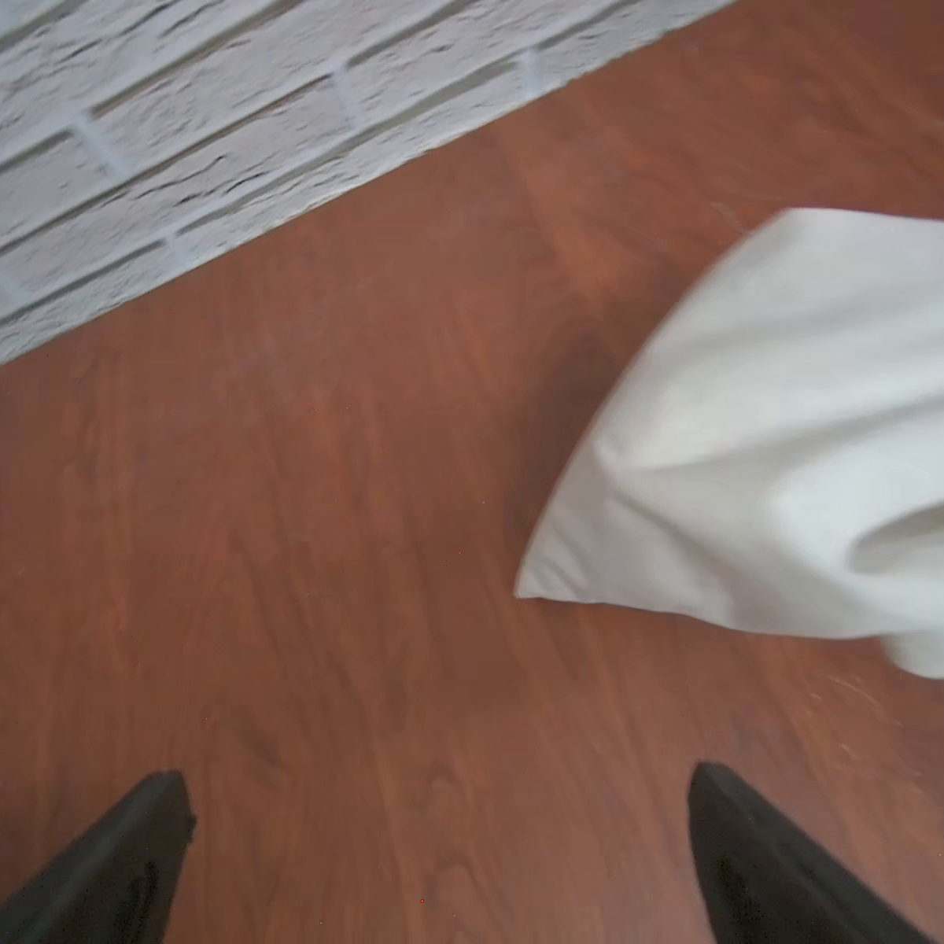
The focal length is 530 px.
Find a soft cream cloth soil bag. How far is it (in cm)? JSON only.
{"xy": [895, 444], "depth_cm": 16.5}
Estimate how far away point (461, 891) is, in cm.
23.3
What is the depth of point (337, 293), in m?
0.39
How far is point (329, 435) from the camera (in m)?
0.34
